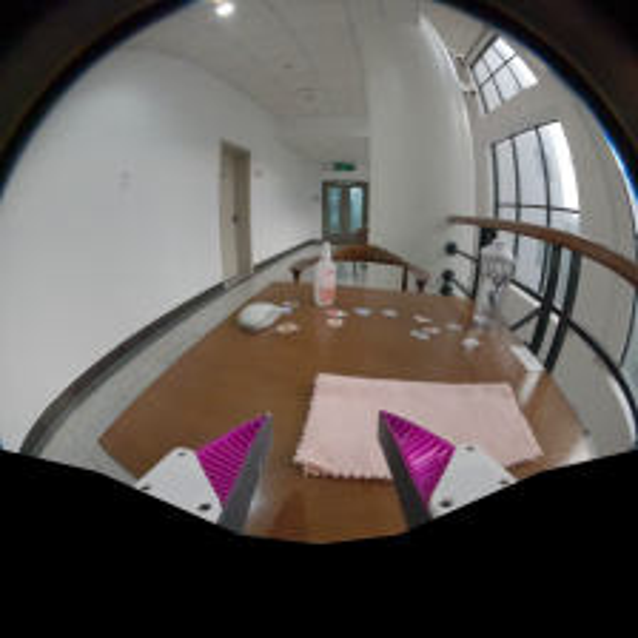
Operator: Checking: how far is point x=454, y=437 from point x=257, y=149?
Options: 9.05 meters | 4.68 meters
Robot: 4.68 meters
Operator: Work out how far point x=454, y=437 is from the camera's viewpoint.
Options: 0.13 meters | 0.04 meters | 0.07 meters | 0.22 meters
Robot: 0.22 meters
Operator: Between point x=186, y=212 and point x=383, y=277, what's closest to the camera?
Options: point x=186, y=212 | point x=383, y=277
Robot: point x=383, y=277
Operator: how far is it point x=206, y=146 to point x=186, y=212
Options: 0.94 meters | 0.52 meters | 1.72 meters
Robot: 0.94 meters
Operator: point x=257, y=149 further from lens than point x=189, y=289
Options: No | Yes
Robot: Yes
Operator: Is point x=175, y=408 located more distant from the camera compared to point x=206, y=146?
Options: No | Yes
Robot: No
Operator: How far apart are point x=189, y=289 and point x=383, y=277 in real space, point to point?
Options: 2.05 meters | 6.15 meters | 1.18 meters | 3.55 meters
Robot: 2.05 meters
